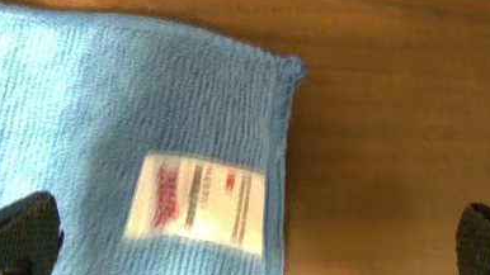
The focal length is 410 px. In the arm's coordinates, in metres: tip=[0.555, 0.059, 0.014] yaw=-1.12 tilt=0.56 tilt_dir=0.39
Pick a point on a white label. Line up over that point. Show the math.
White label: at (199, 198)
Where the gripper would land: (254, 216)
Gap right in the image ~ -0.014 m
Gap up in the image ~ 0.005 m
Image right, in the arm's axes = (cos(yaw), sin(yaw)) = (cos(-1.12), sin(-1.12)) = (0.436, -0.900)
Image up, in the arm's axes = (-sin(yaw), cos(yaw)) = (0.900, 0.436)
Move = gap right * image right + gap up * image up = -0.014 * (0.436, -0.900) + 0.005 * (0.900, 0.436) = (-0.002, 0.015) m
Target = tip + move = (0.555, 0.059) + (-0.002, 0.015) = (0.553, 0.074) m
Length of the move = sqrt((-0.002)**2 + 0.015**2) = 0.015 m
Lined up already (within 0.02 m)? 0.015 < 0.02, so yes
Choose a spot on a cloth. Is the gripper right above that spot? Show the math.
Cloth: at (19, 100)
Where the gripper would land: (254, 216)
Gap right in the image ~ -0.065 m
Gap up in the image ~ 0.031 m
Image right, in the arm's axes = (cos(yaw), sin(yaw)) = (cos(-1.12), sin(-1.12)) = (0.436, -0.900)
Image up, in the arm's axes = (-sin(yaw), cos(yaw)) = (0.900, 0.436)
Move = gap right * image right + gap up * image up = -0.065 * (0.436, -0.900) + 0.031 * (0.900, 0.436) = (0.000, 0.072) m
Target = tip + move = (0.555, 0.059) + (0.000, 0.072) = (0.555, 0.131) m
Length of the move = sqrt(0.000**2 + 0.072**2) = 0.072 m
Lined up (within 0.02 m)? 0.072 >= 0.02, so no
